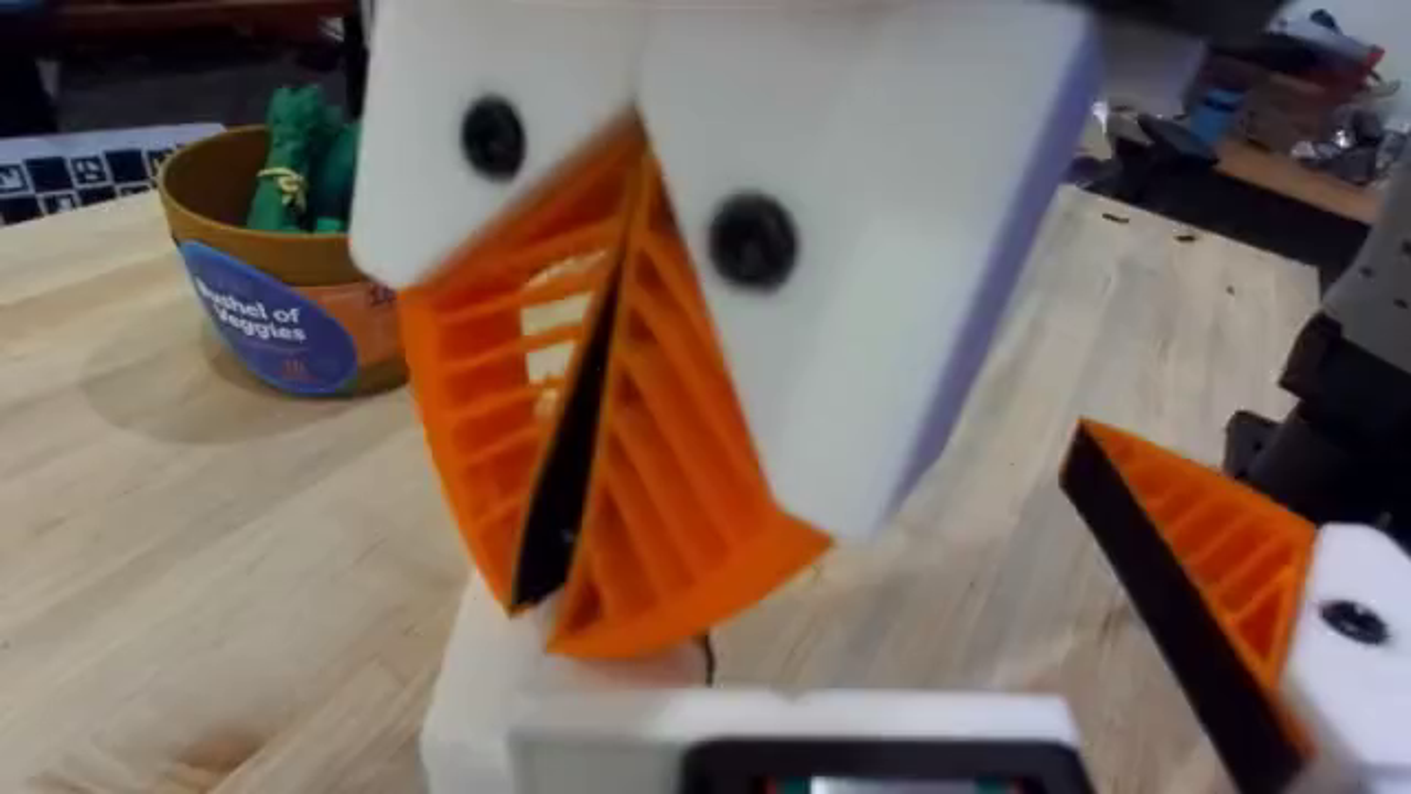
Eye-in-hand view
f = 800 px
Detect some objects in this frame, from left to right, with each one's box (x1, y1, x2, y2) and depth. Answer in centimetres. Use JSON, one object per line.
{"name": "black and white checkerboard", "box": [0, 124, 223, 225], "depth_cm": 125.0}
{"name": "brown bucket", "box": [159, 126, 408, 395], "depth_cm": 36.9}
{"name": "green plush vegetable", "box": [247, 86, 342, 232], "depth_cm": 42.3}
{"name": "green plush vegetable", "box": [309, 121, 359, 232], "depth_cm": 43.3}

